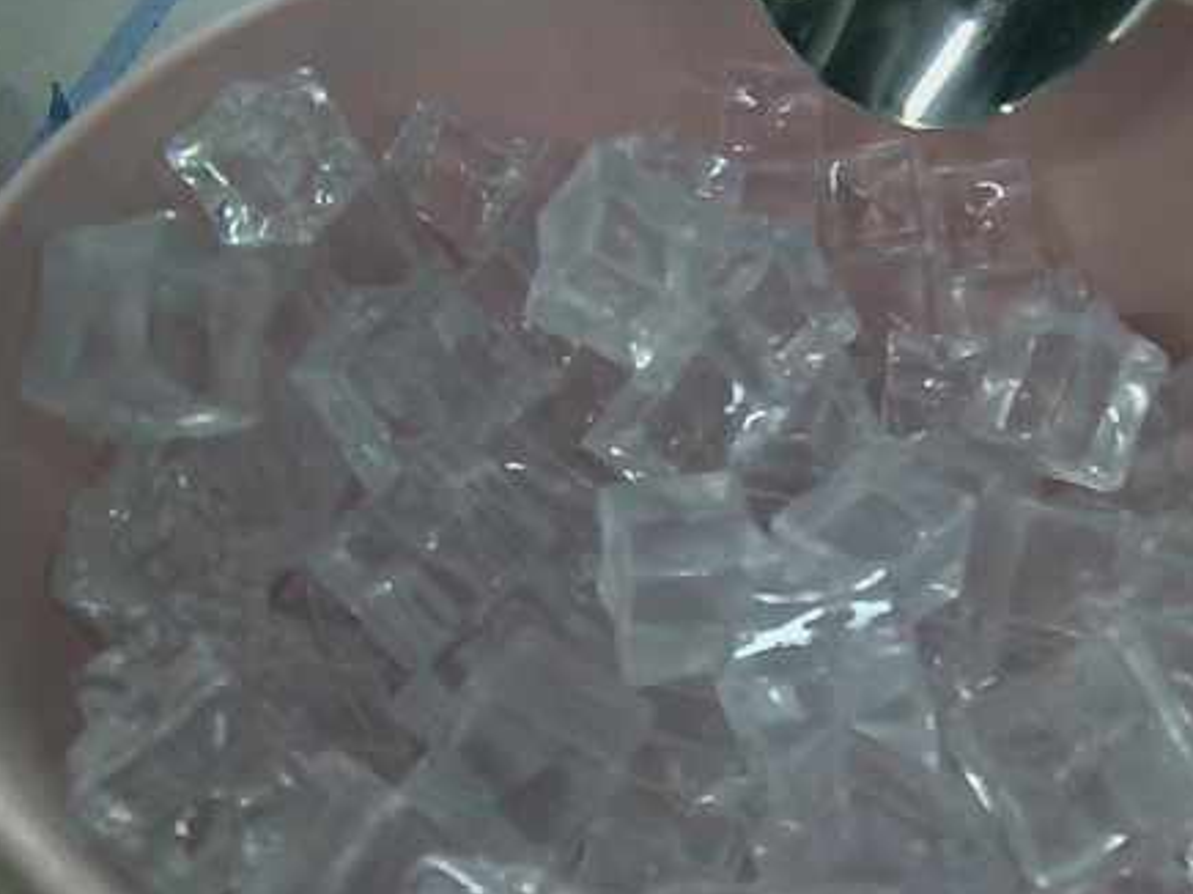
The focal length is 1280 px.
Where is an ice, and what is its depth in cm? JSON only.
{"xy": [154, 316], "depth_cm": 16.7}
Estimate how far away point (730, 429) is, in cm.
20.3
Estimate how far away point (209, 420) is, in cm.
17.2
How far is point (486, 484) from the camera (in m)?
0.19
